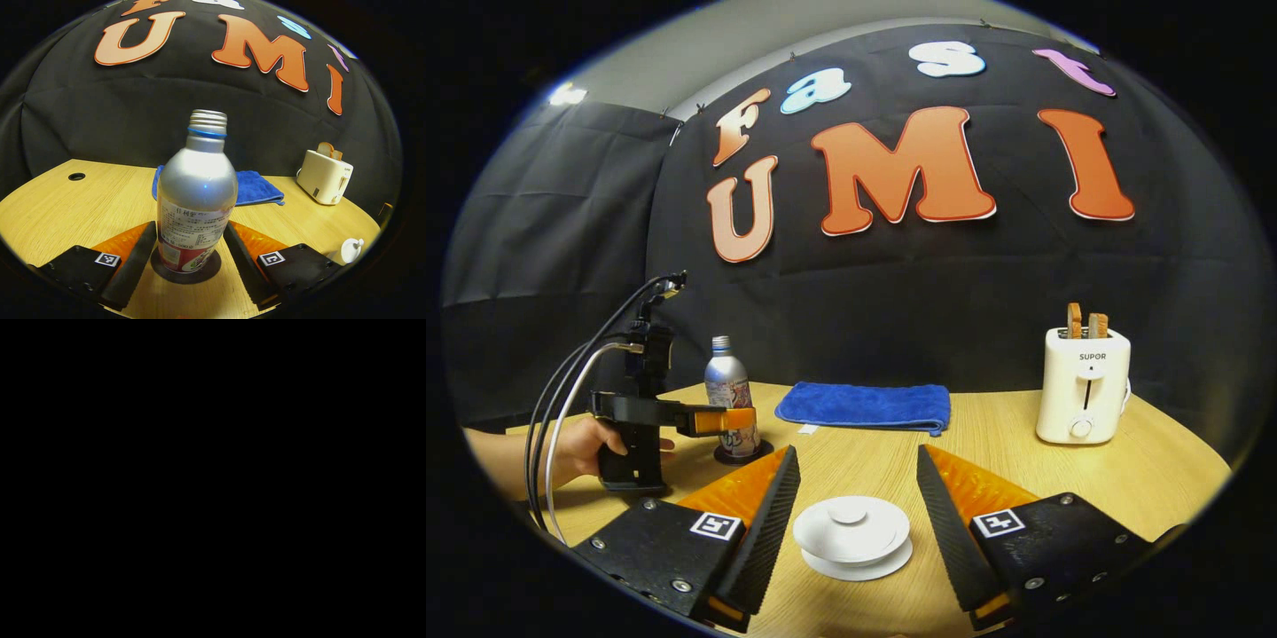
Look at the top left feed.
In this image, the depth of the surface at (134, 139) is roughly 14.5 in.
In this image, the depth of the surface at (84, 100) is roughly 10.4 in.
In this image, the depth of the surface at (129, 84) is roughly 11.4 in.
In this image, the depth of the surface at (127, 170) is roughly 14.8 in.
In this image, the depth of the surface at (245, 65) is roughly 13.0 in.
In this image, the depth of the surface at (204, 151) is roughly 3.6 in.
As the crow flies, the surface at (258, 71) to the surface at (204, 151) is 16.7 in.
